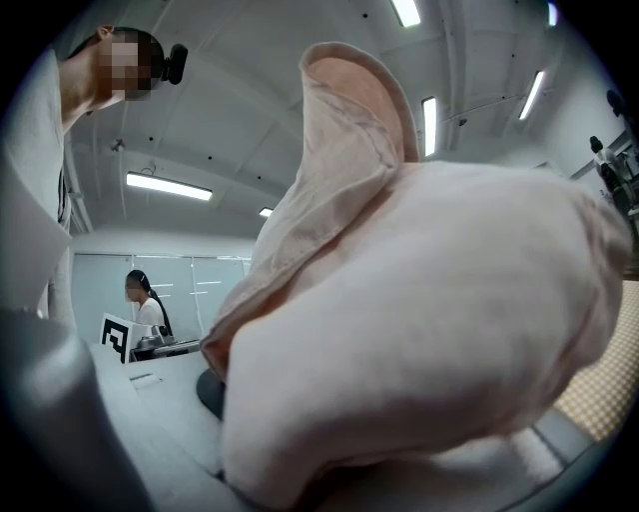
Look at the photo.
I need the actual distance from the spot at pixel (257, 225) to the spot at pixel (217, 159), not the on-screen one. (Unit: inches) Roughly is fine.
79
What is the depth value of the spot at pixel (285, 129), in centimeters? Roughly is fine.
196
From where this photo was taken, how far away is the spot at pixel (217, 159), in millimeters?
2019
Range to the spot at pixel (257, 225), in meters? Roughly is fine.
3.84
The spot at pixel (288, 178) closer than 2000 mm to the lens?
No
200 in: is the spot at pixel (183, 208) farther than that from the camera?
No
